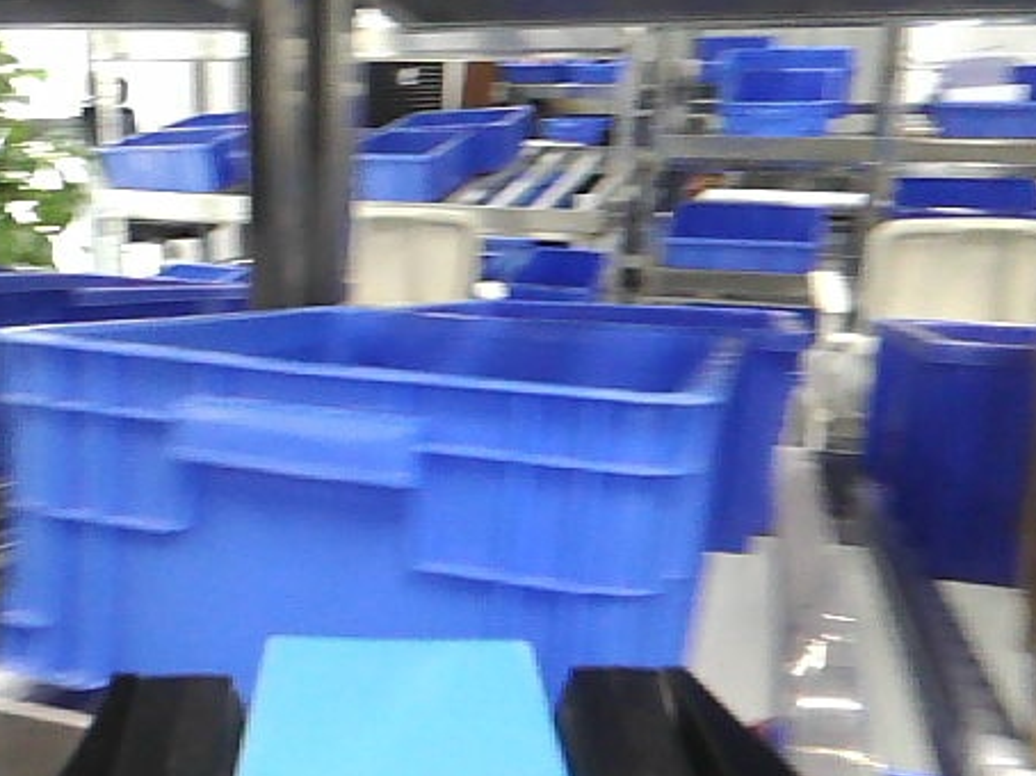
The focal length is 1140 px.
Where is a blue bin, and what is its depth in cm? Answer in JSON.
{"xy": [311, 471], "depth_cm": 44.0}
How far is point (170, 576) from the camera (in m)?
0.493
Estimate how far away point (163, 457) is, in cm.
48.2
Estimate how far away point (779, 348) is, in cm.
83.6
